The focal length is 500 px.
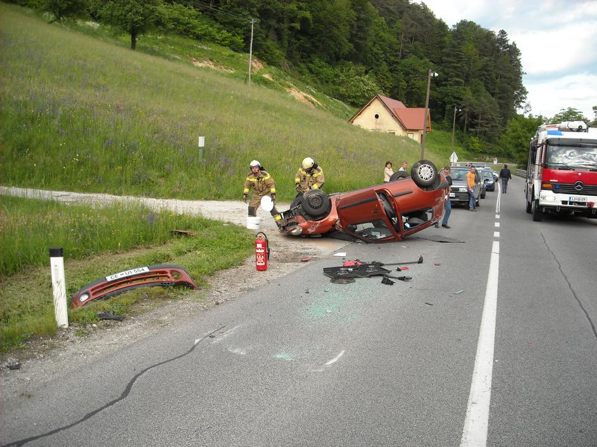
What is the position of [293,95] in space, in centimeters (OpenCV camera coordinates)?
(-62, -1571, 6166)

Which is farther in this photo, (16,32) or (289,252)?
(16,32)

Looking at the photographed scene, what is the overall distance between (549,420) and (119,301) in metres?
4.75

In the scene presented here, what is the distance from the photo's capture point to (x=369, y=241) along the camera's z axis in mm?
11352

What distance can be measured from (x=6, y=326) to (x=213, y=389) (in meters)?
2.57

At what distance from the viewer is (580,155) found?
16.3 meters

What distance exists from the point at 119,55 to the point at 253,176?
2996 cm

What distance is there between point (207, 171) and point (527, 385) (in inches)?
620

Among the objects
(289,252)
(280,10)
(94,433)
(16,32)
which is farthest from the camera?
(280,10)

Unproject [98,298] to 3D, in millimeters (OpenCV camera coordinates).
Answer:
(-2456, 925, 6191)

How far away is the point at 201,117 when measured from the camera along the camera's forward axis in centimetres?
2638

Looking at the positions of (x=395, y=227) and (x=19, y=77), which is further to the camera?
(x=19, y=77)

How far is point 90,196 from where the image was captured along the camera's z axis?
45.3ft

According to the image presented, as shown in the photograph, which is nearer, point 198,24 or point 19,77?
point 19,77

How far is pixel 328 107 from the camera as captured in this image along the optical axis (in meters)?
68.5

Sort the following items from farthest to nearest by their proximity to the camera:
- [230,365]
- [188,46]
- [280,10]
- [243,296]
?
[280,10] > [188,46] > [243,296] > [230,365]

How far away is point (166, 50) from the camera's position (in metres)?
55.8

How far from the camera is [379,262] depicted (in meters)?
9.38

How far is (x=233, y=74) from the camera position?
57.2 meters

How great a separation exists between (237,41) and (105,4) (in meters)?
20.8

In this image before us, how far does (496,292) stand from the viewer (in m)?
7.47

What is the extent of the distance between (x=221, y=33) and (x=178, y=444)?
71.7 m

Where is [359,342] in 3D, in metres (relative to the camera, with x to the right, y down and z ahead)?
(0.63, 1.23, 5.22)
